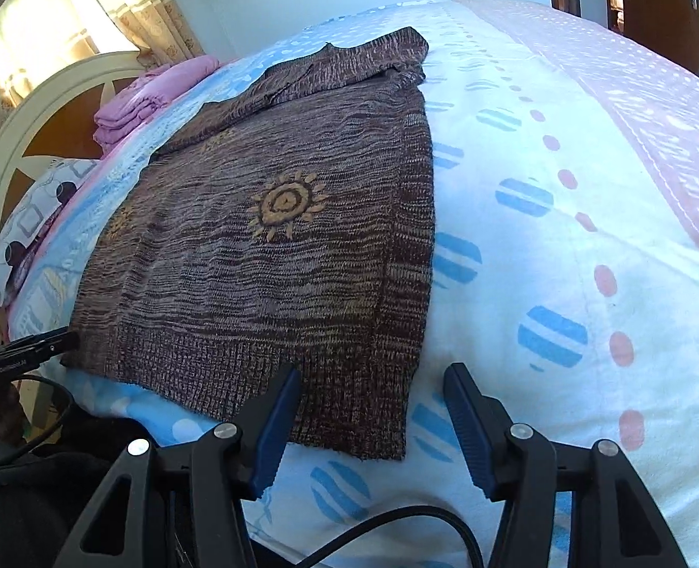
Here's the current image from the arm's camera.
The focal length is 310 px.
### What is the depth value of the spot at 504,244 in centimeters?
12.8 cm

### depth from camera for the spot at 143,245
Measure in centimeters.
22.1 cm

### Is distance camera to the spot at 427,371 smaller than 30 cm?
yes

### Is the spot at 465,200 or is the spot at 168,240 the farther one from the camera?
the spot at 168,240

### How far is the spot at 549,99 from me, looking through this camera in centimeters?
17.7 cm

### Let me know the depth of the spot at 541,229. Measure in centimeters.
12.3 cm

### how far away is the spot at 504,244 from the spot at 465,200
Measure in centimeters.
3.3 cm

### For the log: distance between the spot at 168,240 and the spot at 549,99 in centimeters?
32.1 cm

